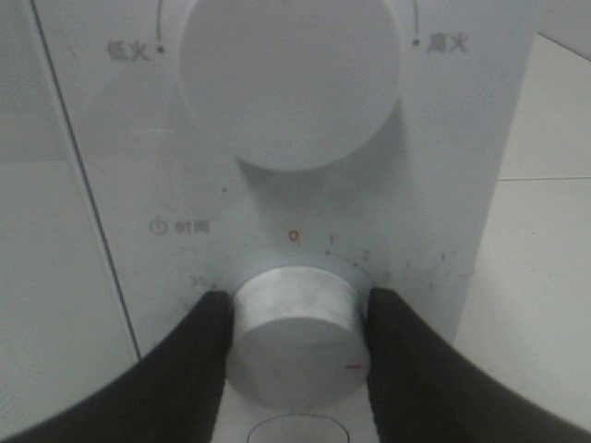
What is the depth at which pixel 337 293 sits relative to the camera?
4.53 inches

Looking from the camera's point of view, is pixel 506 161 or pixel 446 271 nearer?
pixel 446 271

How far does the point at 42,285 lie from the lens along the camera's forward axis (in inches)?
4.88

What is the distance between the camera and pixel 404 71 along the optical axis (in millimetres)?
92

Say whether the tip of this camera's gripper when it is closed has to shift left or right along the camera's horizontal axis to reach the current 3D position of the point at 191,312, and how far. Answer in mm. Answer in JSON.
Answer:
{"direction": "left", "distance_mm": 23}

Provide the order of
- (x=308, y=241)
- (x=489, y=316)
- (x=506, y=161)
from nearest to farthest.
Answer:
(x=308, y=241)
(x=489, y=316)
(x=506, y=161)

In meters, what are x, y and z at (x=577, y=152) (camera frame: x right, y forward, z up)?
(0.274, 0.454, 0.049)

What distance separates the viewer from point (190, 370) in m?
0.081

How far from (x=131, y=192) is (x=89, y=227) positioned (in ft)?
0.053

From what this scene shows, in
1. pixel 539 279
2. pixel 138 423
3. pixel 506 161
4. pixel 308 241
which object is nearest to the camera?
pixel 138 423

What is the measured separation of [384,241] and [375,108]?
0.150ft

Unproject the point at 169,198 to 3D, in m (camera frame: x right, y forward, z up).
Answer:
(-0.030, 0.108, 0.001)

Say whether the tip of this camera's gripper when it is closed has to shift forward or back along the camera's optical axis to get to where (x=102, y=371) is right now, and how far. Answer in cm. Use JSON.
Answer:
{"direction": "forward", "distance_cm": 2.4}

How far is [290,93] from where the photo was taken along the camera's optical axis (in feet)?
0.255

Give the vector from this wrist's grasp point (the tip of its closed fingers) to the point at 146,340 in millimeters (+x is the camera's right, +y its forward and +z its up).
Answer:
(-44, 15, -9)

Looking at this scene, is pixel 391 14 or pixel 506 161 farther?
pixel 506 161

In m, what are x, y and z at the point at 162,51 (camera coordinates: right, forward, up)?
(-0.025, 0.089, 0.029)

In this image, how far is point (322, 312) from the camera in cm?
10.9

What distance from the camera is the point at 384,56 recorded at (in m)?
0.074

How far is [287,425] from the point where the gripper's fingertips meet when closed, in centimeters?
5.8

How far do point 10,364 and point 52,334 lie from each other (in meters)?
0.022

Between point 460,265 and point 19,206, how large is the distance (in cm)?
11.0

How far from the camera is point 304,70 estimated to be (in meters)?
0.076

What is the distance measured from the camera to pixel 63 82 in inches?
3.65

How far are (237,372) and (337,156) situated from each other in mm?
64

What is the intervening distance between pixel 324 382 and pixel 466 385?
50 mm
